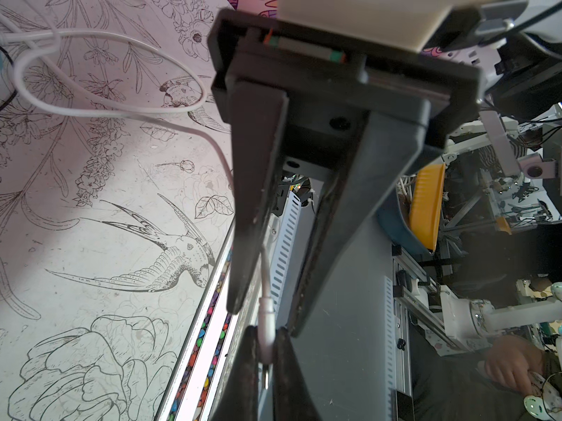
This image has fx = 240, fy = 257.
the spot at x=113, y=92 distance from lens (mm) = 291
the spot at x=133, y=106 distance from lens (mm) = 294
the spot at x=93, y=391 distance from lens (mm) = 213
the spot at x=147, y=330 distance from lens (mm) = 254
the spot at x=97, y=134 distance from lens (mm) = 267
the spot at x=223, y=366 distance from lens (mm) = 303
